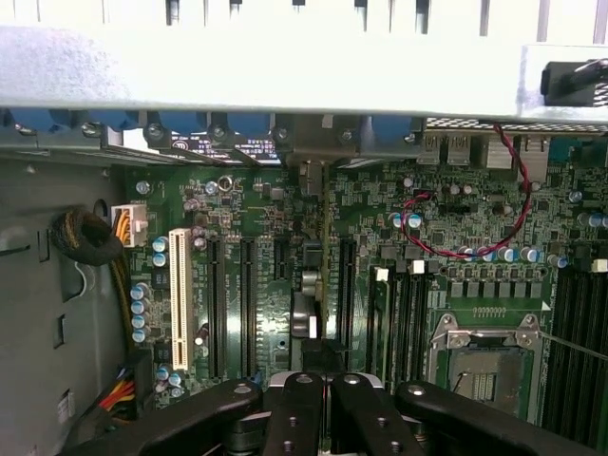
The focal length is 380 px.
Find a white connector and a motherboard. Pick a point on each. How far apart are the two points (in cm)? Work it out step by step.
White connector: pixel (180, 263), depth ≈ 22.1 cm
Motherboard: pixel (250, 227), depth ≈ 23.2 cm
Difference across the image ≈ 4.5 cm
Depth difference = 23.2 - 22.1 = 1.1 cm
Distance = sqrt(difference across the image^2 + depth difference^2) = sqrt(4.5^2 + 1.1^2) = 4.6 cm
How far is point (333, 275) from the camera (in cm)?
23.6
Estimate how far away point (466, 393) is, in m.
0.25
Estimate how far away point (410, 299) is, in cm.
23.8
